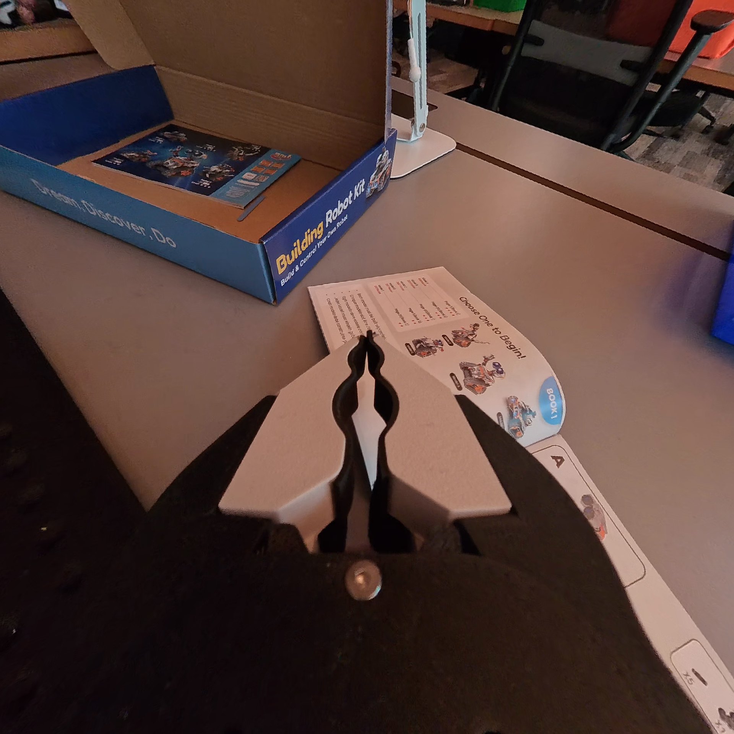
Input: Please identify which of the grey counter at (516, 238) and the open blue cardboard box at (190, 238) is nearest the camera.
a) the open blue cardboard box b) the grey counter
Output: a
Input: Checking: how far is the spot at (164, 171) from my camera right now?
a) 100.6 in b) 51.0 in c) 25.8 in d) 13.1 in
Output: d
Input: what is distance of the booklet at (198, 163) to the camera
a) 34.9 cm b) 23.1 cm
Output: a
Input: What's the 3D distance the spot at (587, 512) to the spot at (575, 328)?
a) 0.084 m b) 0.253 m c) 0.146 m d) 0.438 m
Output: c
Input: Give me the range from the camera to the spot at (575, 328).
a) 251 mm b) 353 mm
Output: a
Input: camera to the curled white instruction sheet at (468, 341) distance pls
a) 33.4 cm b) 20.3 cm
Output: b
